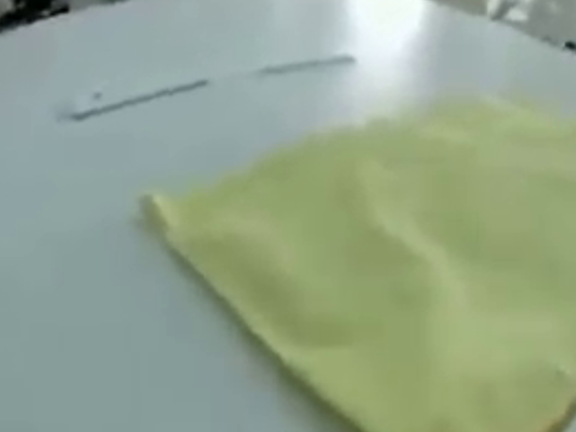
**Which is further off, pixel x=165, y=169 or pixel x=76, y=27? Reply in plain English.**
Pixel x=76, y=27 is further.

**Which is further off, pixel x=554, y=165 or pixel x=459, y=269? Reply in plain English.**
Pixel x=554, y=165 is further.

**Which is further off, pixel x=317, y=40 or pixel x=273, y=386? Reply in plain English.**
Pixel x=317, y=40 is further.

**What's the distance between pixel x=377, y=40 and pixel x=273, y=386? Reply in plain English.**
Straight line: 19.2 inches.

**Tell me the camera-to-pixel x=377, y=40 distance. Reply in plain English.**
It's 21.6 inches away.

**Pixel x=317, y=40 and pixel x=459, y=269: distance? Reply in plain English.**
16.1 inches or so.

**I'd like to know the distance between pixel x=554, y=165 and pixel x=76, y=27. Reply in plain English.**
28.6 inches

